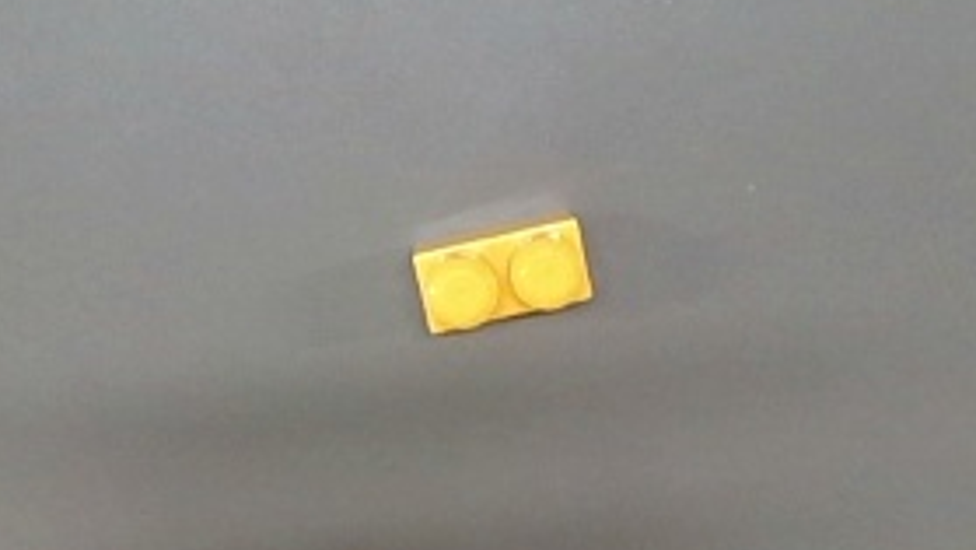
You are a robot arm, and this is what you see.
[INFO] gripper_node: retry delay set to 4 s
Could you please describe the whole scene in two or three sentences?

A single yellow toy brick with two round studs lies on a plain grey surface. It sits near the middle of the view, slightly tilted, and the surface around it is otherwise almost empty.

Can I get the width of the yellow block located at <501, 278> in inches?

1.3 inches

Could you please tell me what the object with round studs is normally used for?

Building toy models

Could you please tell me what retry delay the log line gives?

4 s

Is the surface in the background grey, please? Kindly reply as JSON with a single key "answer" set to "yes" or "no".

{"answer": "yes"}

